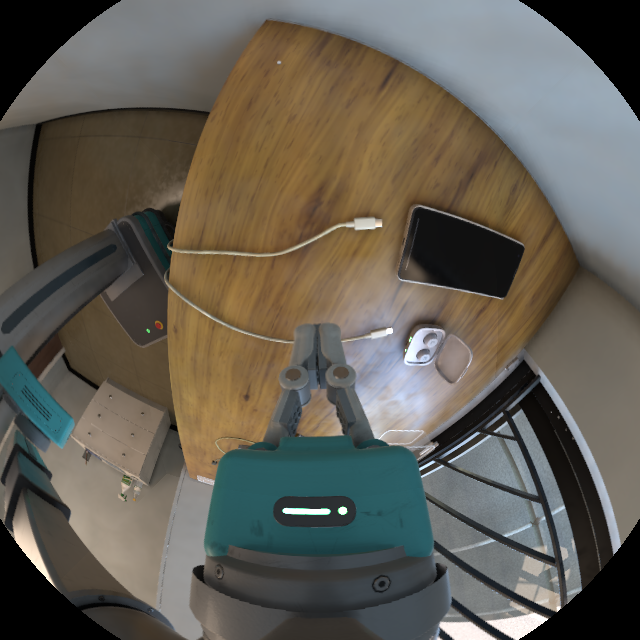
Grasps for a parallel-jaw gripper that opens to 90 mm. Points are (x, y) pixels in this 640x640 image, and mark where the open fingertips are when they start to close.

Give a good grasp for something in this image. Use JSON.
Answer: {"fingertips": [[454, 292], [479, 217]]}

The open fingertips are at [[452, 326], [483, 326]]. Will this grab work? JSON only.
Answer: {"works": false, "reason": "misses"}

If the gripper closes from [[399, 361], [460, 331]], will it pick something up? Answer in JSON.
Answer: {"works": true}

